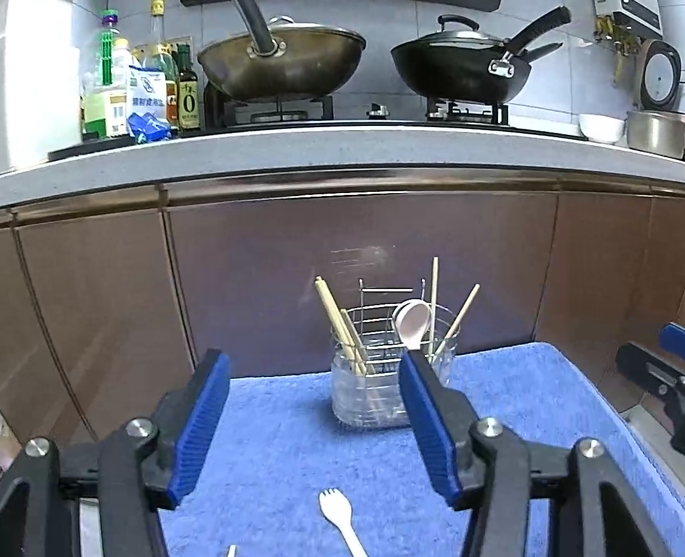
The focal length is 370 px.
Along the camera's viewing axis, point (x=60, y=433) is 0.53 m out.
When point (x=422, y=556) and point (x=227, y=111) are compared by distance to the camera, the closer is point (x=422, y=556).
Point (x=93, y=283) has a depth from the camera of 0.43 m.
Relative to the camera, point (x=154, y=105) sits at a depth of 0.58 m.
The range from the camera to point (x=431, y=271) is 0.50 m.
The 3D distance between point (x=60, y=433) and point (x=154, y=105) comes to 0.69 m.
Point (x=194, y=289) sits 0.46 m from the camera.
